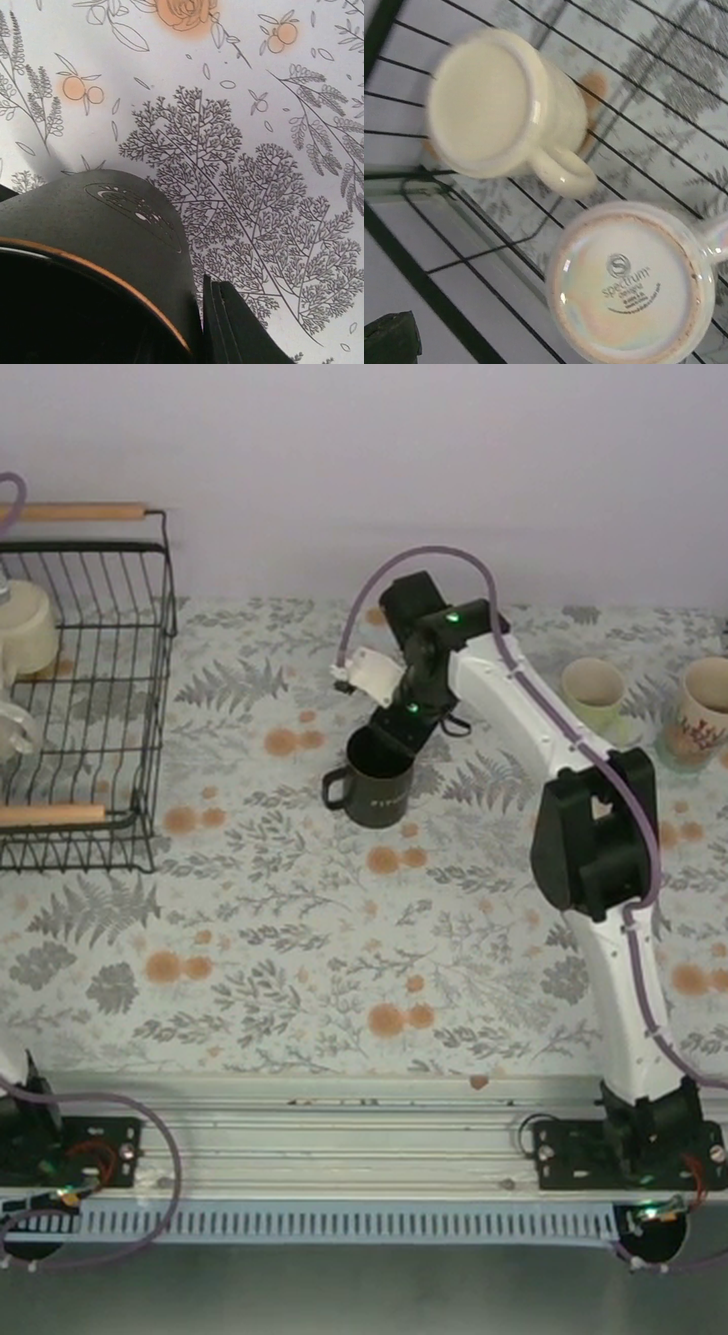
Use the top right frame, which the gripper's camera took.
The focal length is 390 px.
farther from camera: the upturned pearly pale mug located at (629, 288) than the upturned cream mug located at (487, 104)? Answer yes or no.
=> No
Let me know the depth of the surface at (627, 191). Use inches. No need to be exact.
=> Approximately 13 in
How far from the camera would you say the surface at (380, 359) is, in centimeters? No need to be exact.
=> Approximately 8 cm
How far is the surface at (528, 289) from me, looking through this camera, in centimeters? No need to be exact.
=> Approximately 38 cm
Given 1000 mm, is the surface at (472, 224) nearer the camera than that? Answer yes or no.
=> Yes
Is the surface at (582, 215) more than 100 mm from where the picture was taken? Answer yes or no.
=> Yes
